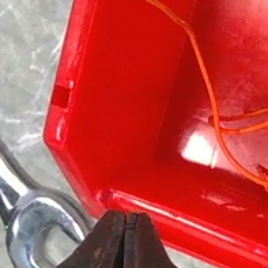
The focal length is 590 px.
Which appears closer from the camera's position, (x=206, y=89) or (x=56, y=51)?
(x=206, y=89)

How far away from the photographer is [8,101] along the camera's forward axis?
1.015ft

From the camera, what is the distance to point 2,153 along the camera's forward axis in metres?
0.311

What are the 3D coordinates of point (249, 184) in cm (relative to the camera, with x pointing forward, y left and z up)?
(25.3, -5.0, -2.2)

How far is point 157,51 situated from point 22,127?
100mm

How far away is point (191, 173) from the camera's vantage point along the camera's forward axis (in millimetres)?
263

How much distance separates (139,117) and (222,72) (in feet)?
0.138

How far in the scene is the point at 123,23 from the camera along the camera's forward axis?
0.685 ft

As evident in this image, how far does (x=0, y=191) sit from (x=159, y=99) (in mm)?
104

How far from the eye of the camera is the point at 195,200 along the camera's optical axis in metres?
0.235

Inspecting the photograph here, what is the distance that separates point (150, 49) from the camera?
0.766ft

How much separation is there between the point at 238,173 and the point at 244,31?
0.060 meters

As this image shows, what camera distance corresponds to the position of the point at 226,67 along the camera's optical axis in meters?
0.254

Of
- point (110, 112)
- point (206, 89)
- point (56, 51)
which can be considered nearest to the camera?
point (110, 112)

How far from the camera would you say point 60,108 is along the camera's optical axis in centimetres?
20.1

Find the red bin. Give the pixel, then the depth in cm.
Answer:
(104, 95), 21.4 cm

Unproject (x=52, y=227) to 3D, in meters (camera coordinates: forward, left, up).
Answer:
(0.303, 0.042, -0.048)
